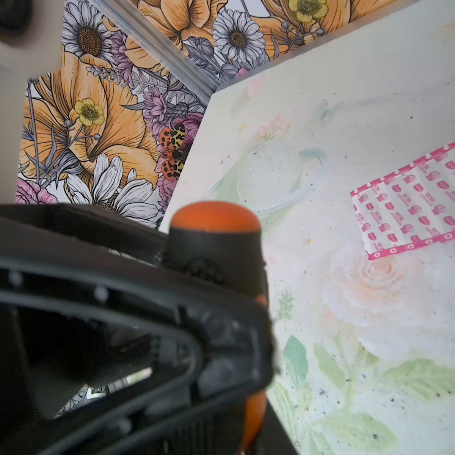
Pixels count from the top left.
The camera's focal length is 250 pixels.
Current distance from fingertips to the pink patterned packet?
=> Close to 10.9 inches.
